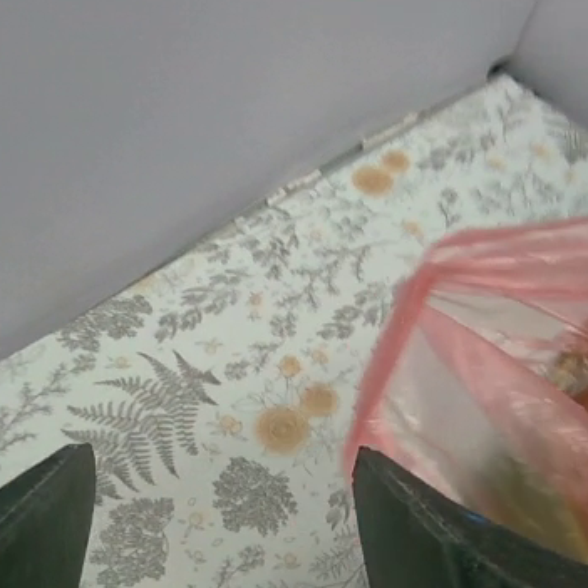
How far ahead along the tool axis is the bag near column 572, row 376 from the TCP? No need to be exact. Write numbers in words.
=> Five centimetres.
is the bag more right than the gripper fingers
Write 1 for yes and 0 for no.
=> 1
